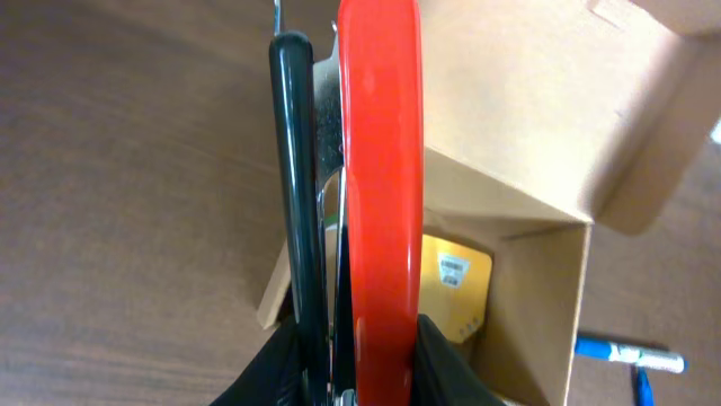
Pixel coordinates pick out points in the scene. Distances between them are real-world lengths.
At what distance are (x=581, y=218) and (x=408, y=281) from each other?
223 millimetres

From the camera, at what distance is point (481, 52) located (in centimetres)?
21.2

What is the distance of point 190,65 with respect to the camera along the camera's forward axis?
0.305 metres

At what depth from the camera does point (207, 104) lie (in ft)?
0.990

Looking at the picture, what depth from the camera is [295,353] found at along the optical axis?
0.246 ft

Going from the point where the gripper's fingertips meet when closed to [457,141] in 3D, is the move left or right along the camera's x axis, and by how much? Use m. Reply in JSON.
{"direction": "right", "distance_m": 0.060}

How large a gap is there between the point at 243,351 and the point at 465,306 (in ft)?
0.597

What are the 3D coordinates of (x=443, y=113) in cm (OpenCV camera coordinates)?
(4.9, -5.4, 21.8)

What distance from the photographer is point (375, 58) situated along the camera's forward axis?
6.3 cm

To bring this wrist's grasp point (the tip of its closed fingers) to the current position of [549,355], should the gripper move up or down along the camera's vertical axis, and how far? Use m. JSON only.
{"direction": "down", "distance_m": 0.067}

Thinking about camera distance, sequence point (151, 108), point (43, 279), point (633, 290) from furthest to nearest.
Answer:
1. point (633, 290)
2. point (151, 108)
3. point (43, 279)

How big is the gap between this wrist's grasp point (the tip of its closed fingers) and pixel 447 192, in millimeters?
184

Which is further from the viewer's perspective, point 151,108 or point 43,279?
point 151,108

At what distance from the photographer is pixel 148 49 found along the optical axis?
297mm

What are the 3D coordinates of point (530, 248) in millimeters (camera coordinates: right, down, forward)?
(131, 35, 283)

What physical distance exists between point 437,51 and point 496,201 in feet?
0.358

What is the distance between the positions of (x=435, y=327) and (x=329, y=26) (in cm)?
33.8

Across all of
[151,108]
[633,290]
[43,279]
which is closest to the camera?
[43,279]

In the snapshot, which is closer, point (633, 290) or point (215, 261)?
point (215, 261)

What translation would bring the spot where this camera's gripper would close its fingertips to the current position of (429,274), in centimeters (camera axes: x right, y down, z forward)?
(5.8, 2.6, 21.1)

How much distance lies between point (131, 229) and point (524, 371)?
0.988 ft

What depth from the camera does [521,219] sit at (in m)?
0.269

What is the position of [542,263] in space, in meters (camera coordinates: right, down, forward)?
(0.133, 0.044, 0.268)

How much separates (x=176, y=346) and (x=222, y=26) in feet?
0.870

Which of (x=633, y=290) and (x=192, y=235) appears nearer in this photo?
(x=192, y=235)

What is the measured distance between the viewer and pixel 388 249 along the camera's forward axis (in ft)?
0.231

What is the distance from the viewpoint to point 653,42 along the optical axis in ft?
0.727
